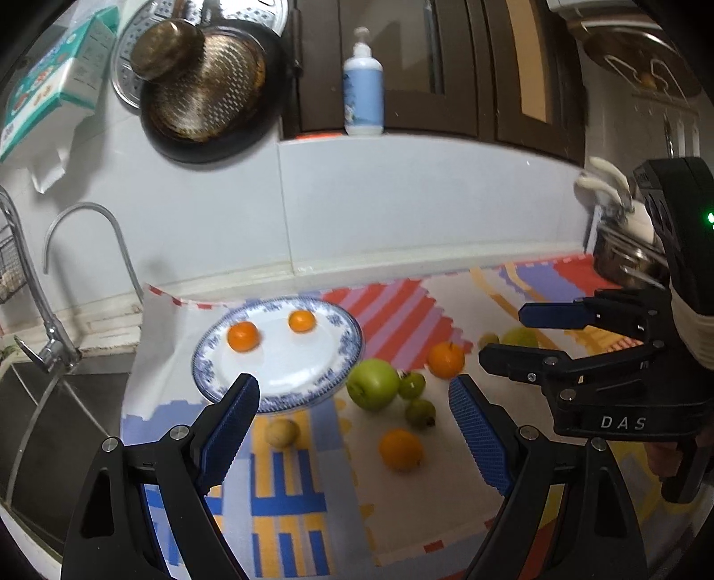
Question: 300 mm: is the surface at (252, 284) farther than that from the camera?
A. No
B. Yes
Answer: B

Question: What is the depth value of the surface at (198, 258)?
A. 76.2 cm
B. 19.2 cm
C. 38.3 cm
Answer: C

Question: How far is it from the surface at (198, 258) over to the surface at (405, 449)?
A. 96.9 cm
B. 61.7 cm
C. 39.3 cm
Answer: C

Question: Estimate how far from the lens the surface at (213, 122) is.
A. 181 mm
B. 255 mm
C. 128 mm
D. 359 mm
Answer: B

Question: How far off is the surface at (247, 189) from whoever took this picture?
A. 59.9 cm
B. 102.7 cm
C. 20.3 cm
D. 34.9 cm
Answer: D

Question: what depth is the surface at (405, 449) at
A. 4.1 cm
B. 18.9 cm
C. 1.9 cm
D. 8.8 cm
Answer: B

